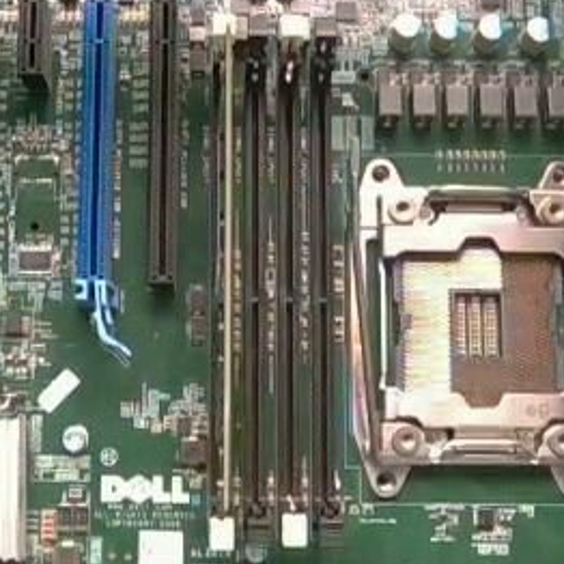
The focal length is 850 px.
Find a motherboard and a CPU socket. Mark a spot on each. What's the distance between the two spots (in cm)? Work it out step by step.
Motherboard: at (255, 313), depth: about 25.7 cm
CPU socket: at (474, 280), depth: about 25.6 cm
Offset across the image: about 6.7 cm
Depth offset = 25.7 - 25.6 = 0.1 cm
Straight-line distance = sqrt(offset across the image^2 + depth offset^2) = sqrt(6.7^2 + 0.1^2) = 6.7 cm
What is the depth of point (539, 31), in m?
0.260
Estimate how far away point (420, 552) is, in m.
0.251
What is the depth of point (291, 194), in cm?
26.1
